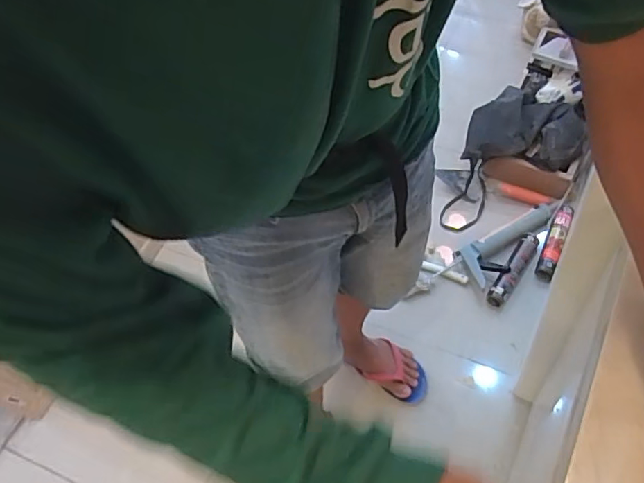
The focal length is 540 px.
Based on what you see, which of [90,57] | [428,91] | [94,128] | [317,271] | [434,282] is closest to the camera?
[90,57]

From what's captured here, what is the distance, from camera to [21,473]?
135.1cm

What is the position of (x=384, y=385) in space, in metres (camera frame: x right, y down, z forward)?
(0.154, 0.344, 1.264)

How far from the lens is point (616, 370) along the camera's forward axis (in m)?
0.413

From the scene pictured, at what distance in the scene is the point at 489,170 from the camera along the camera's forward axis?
4.672 ft

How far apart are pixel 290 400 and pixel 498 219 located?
114.1cm

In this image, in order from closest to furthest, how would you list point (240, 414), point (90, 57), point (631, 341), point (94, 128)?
point (90, 57)
point (94, 128)
point (240, 414)
point (631, 341)

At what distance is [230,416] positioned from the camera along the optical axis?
36.7 cm

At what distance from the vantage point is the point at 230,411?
36.8 centimetres

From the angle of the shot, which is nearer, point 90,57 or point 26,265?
point 90,57

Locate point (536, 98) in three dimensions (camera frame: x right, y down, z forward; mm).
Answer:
(601, -398, 1453)

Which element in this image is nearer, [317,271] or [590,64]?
[590,64]

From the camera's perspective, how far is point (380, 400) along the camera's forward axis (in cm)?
125.7

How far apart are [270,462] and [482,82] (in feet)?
6.103

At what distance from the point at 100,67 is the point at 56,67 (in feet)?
0.050

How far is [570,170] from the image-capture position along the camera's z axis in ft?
4.376

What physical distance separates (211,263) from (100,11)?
0.483m

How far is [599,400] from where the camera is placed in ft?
1.329

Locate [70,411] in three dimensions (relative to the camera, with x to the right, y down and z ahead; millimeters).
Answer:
(-592, 419, 1427)

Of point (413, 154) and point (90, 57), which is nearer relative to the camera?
point (90, 57)

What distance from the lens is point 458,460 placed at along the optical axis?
1.156m

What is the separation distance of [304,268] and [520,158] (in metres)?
0.893

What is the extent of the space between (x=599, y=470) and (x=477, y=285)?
3.164 feet
